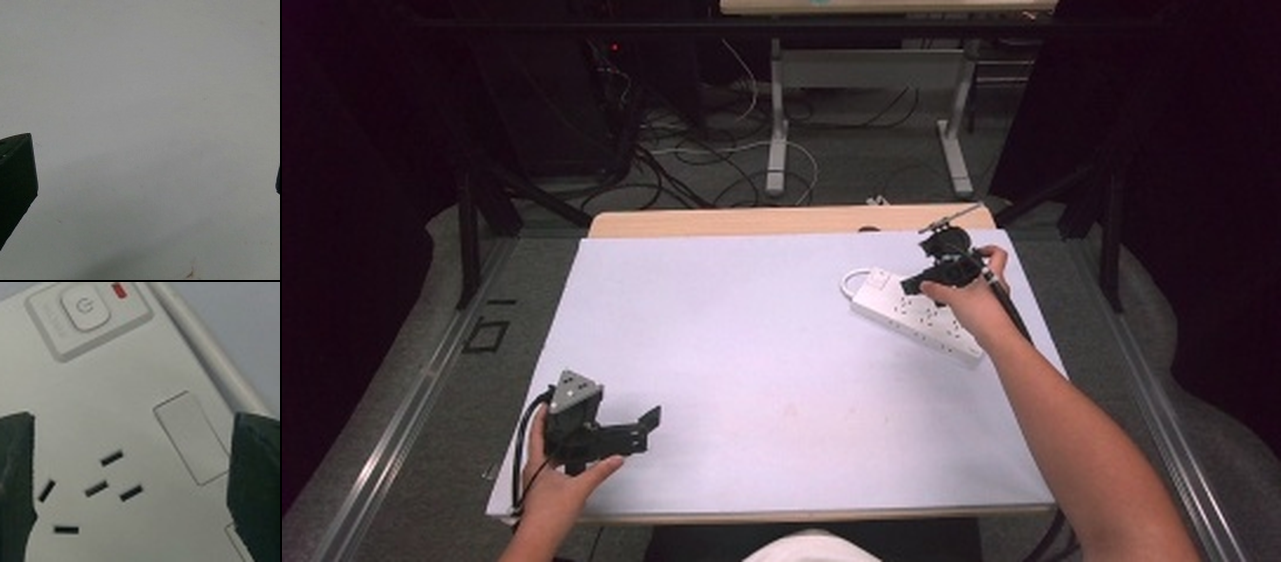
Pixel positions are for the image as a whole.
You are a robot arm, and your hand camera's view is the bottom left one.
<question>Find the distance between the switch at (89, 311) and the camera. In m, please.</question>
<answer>It's roughly 0.174 m from the lens.</answer>
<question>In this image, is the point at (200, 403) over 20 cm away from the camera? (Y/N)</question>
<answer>N</answer>
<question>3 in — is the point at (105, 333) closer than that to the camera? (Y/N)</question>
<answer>N</answer>
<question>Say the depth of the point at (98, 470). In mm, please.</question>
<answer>About 159 mm.</answer>
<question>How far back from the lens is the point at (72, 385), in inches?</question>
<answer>That's 6.6 in.</answer>
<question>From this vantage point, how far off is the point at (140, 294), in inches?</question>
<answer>7.1 in or so.</answer>
